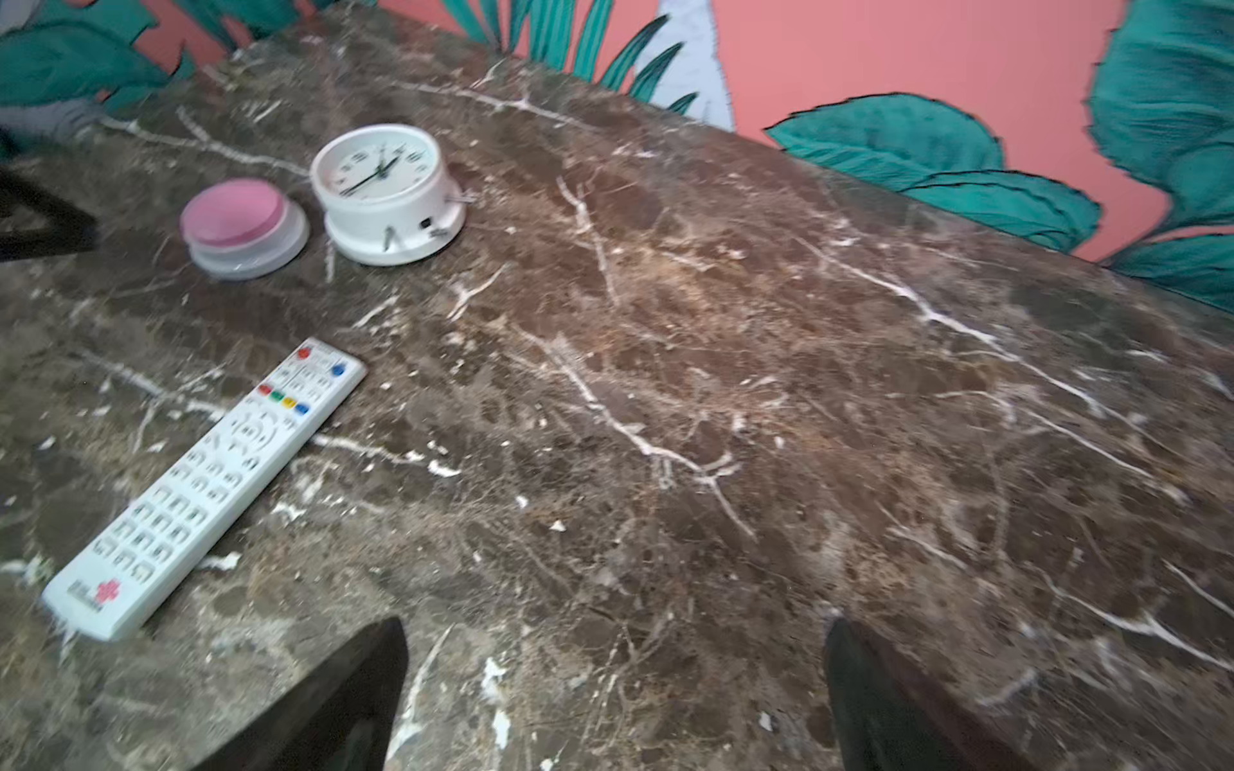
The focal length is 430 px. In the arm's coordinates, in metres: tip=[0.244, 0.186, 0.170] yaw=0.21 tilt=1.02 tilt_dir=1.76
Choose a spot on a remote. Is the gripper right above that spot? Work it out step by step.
Remote: at (207, 487)
Going straight down, the gripper lands at: (596, 668)
Gap right in the picture ~ -0.232 m
Gap up in the picture ~ 0.088 m
Picture right, in the arm's axes = (cos(yaw), sin(yaw)) = (cos(0.21), sin(0.21)) = (0.978, 0.208)
Picture up, in the arm's axes = (-sin(yaw), cos(yaw)) = (-0.208, 0.978)
Move = gap right * picture right + gap up * picture up = -0.232 * (0.978, 0.208) + 0.088 * (-0.208, 0.978) = (-0.245, 0.038) m
Goal = tip + move = (0.244, 0.186) + (-0.245, 0.038) = (-0.001, 0.224) m
Distance to move = sqrt((-0.245)**2 + 0.038**2) = 0.248 m
Lined up (within 0.02 m)? 0.248 >= 0.02, so no
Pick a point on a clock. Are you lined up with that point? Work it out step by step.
Clock: at (384, 187)
Going straight down, the gripper lands at: (596, 668)
Gap right in the picture ~ -0.177 m
Gap up in the picture ~ 0.319 m
Picture right, in the arm's axes = (cos(yaw), sin(yaw)) = (cos(0.21), sin(0.21)) = (0.978, 0.208)
Picture up, in the arm's axes = (-sin(yaw), cos(yaw)) = (-0.208, 0.978)
Move = gap right * picture right + gap up * picture up = -0.177 * (0.978, 0.208) + 0.319 * (-0.208, 0.978) = (-0.239, 0.275) m
Goal = tip + move = (0.244, 0.186) + (-0.239, 0.275) = (0.005, 0.461) m
Distance to move = sqrt((-0.239)**2 + 0.275**2) = 0.364 m
Lined up (within 0.02 m)? 0.364 >= 0.02, so no
